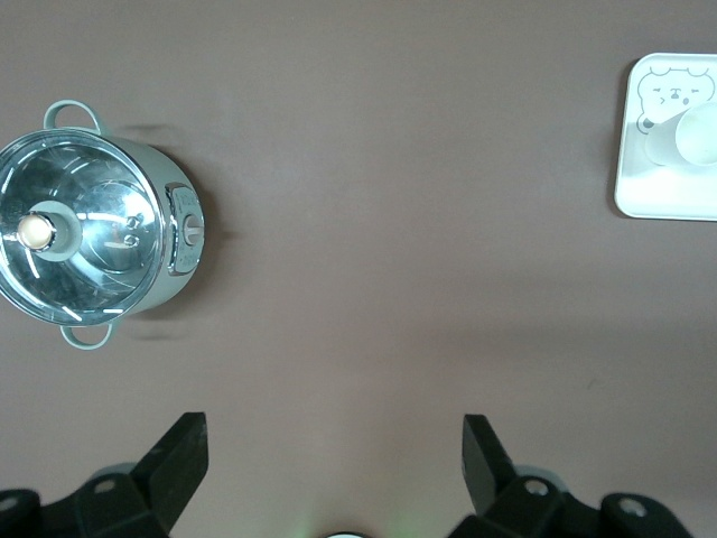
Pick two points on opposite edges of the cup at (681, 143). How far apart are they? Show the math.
Actual size ≈ 6.3 cm
Edge pixels: (681, 113), (681, 165)
Apparent size = 165 - 113 = 52 px
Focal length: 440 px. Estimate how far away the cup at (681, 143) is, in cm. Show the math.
Distance from the camera = focal length * actual size / apparent size = 440 * 6.3 / 52 = 53.3 cm
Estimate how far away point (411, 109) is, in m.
0.616
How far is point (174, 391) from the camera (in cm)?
68.9
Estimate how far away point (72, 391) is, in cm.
69.7
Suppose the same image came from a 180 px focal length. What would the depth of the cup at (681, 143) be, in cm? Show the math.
Distance from the camera = focal length * actual size / apparent size = 180 * 6.3 / 52 = 21.8 cm
